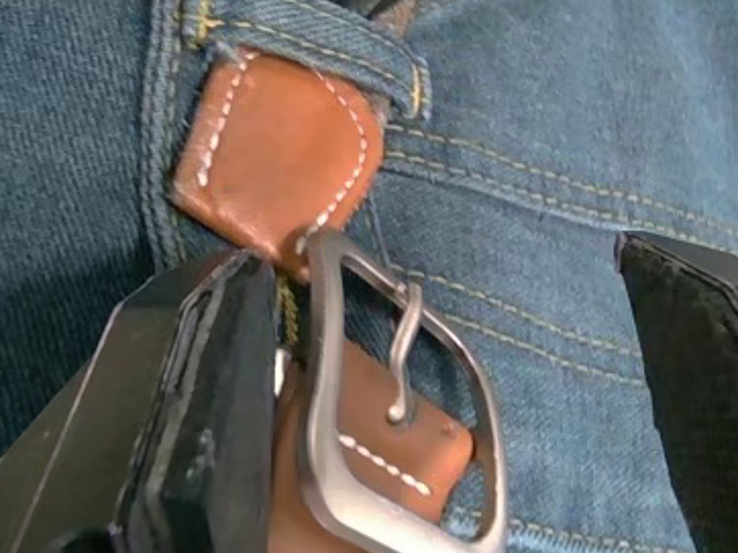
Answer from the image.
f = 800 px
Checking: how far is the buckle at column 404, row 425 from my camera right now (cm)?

11.5cm

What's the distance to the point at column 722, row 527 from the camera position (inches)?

3.2in

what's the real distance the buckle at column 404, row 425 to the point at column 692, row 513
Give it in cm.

4.0cm

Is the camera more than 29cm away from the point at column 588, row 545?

nope

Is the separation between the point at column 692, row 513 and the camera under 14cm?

yep

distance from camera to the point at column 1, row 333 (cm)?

9.9cm

